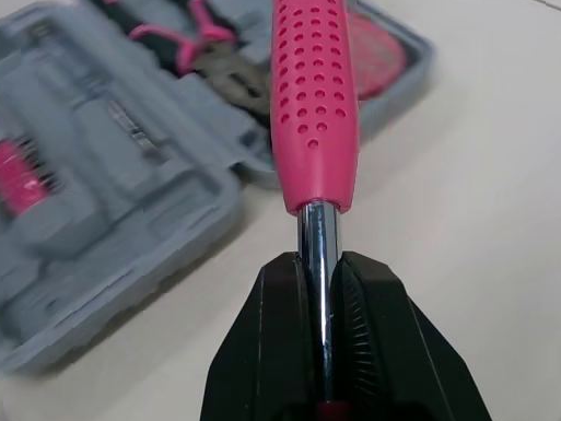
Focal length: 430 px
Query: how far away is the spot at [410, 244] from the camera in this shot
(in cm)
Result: 18.3 centimetres.
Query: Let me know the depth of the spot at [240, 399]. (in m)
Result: 0.059 metres.
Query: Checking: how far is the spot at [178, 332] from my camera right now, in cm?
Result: 17.1 centimetres.
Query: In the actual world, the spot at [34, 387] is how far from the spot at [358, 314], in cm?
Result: 15.4 centimetres.
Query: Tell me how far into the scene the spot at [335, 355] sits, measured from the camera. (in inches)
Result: 3.1 inches.
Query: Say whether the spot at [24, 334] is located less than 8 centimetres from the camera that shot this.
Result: No.
